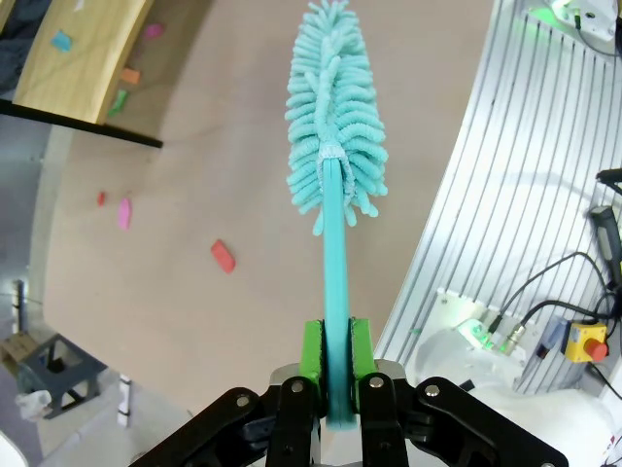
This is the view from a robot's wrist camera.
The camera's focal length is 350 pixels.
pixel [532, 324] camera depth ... 22.9 inches
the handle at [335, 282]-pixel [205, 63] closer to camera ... the handle at [335, 282]
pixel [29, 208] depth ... 60.6 inches
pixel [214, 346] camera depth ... 20.1 inches
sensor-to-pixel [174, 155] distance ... 19.1 inches
